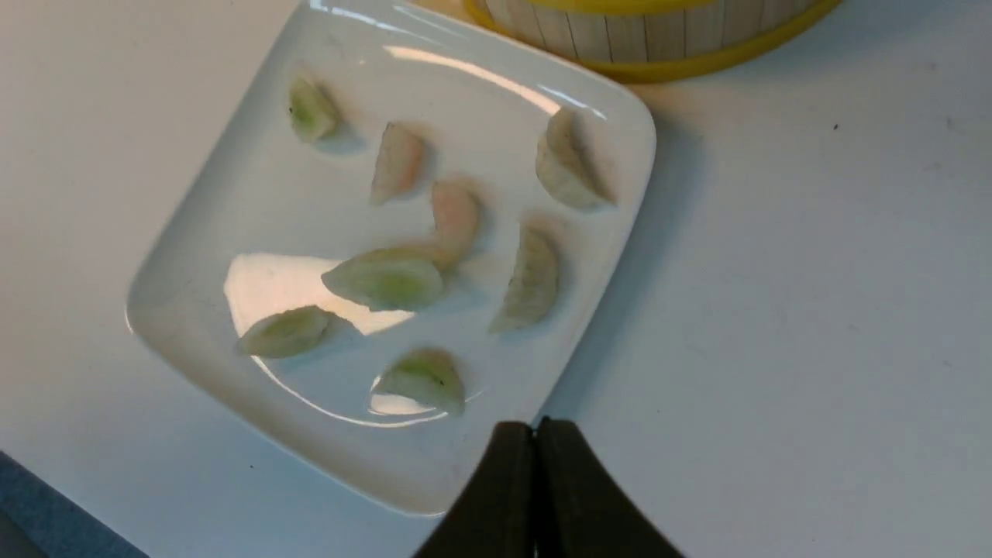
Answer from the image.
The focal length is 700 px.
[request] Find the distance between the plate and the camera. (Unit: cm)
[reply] 39.7 centimeters.
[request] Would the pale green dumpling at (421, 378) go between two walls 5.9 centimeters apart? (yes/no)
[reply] Yes.
